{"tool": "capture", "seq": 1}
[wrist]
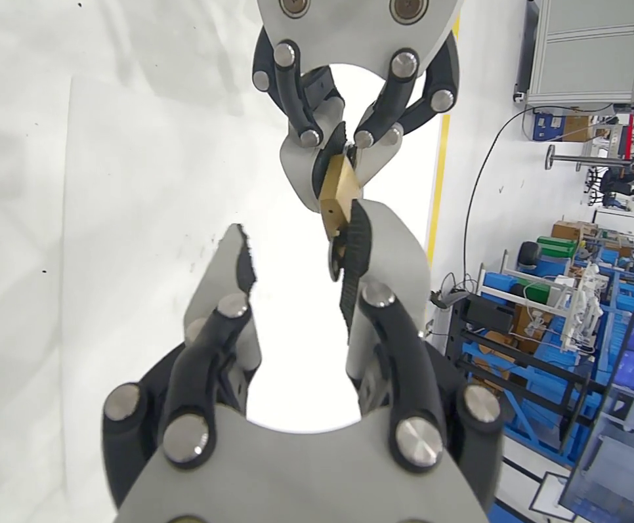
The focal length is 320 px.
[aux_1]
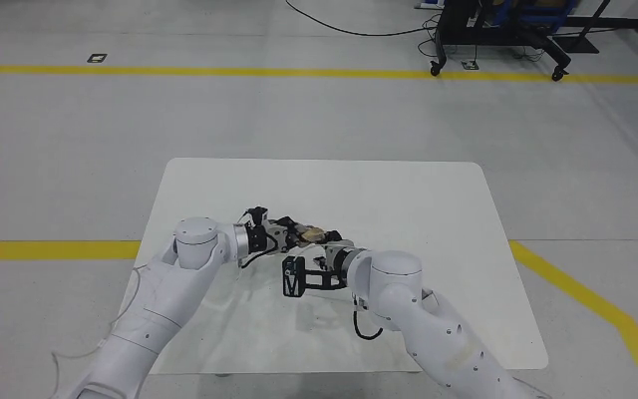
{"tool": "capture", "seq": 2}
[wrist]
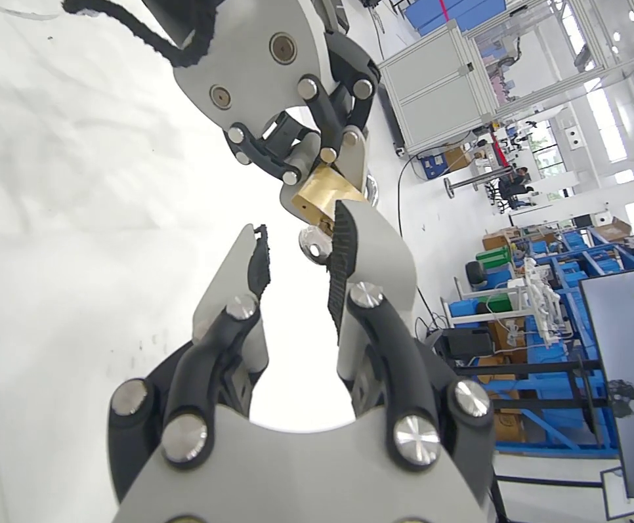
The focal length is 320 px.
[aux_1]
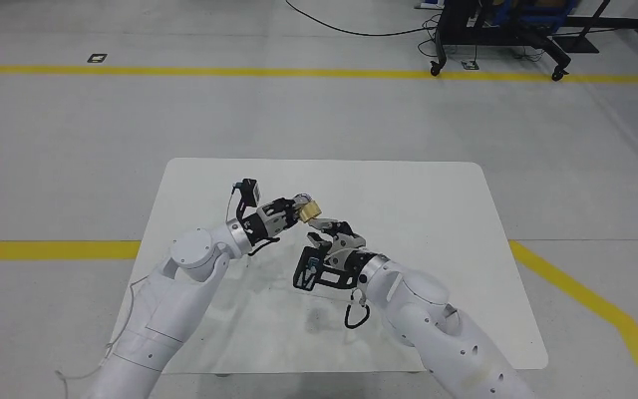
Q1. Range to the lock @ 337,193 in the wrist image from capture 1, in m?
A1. about 0.134 m

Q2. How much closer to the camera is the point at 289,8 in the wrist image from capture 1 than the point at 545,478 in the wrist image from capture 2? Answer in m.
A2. 2.526 m

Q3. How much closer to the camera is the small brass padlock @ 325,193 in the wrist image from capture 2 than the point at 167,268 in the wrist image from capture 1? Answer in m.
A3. 0.056 m

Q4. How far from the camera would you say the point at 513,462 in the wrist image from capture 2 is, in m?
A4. about 2.777 m

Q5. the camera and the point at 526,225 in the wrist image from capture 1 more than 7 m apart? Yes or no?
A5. no

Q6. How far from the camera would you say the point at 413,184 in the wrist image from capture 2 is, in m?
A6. about 3.240 m

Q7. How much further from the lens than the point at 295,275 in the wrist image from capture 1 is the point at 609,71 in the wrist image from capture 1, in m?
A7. about 1.813 m

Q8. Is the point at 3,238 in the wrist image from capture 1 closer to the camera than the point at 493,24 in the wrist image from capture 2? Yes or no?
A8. yes

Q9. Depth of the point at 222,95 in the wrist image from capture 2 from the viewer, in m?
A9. about 0.129 m

